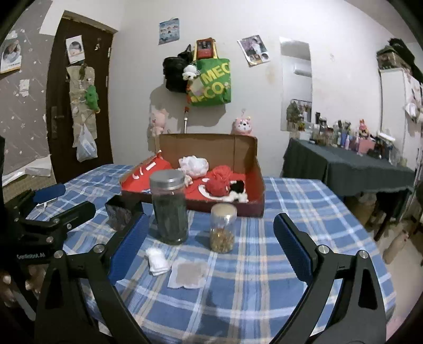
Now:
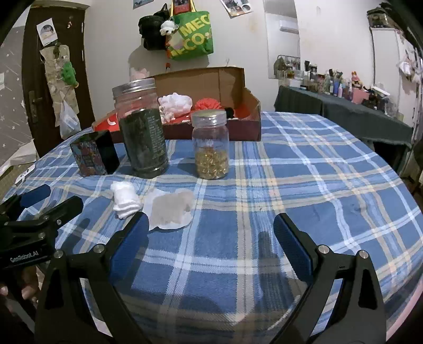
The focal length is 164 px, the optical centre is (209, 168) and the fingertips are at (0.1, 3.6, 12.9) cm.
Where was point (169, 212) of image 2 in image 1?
[190, 276]
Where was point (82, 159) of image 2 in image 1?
[115, 218]
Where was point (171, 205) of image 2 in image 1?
[191, 271]
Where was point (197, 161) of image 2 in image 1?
[211, 238]
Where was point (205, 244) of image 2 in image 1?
[213, 299]
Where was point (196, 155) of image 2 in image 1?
[211, 234]
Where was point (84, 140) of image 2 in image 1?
[120, 204]
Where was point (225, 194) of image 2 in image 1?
[229, 266]
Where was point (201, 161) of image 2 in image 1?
[214, 239]
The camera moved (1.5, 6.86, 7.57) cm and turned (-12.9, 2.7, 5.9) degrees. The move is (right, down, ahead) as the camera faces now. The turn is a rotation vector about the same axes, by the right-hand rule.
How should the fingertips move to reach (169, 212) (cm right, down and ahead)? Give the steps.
Same point in image 1: (190, 276)
Lens distortion: large, but it mostly cancels out here
With the camera's turn undone = (190, 276) rotated by (12.9, -2.7, -5.9) degrees = (193, 231)
Shift in x = 193 - 169 = 24 px
Pixels from centre = 193 - 209 = -16 px
Depth = (focal length · move right - pixels from centre · move ahead) / shift = (164 · 1.5 - (-16) · 7.57) / 24 = (246 - (-121.12)) / 24 = 367.12 / 24 = 15.3 cm
Right of the camera ≈ -4.0 cm
Down from the camera ≈ 4.3 cm
Offset = (right, down, depth) - fingertips = (-4.0, 4.3, 15.3) - (0.1, 3.6, 12.9) = (-4.1, 0.7, 2.4) cm
Would closing now pinch that exact spot? no
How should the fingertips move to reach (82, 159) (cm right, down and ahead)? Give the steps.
Same point in image 1: (115, 218)
Lens distortion: too large to triangulate
Estimated depth ≈ 20.4 cm
Right of the camera ≈ -20.6 cm
Down from the camera ≈ -1.4 cm
Offset = (right, down, depth) - fingertips = (-20.6, -1.4, 20.4) - (0.1, 3.6, 12.9) = (-20.7, -5.0, 7.5) cm
Would closing now pinch that exact spot? no
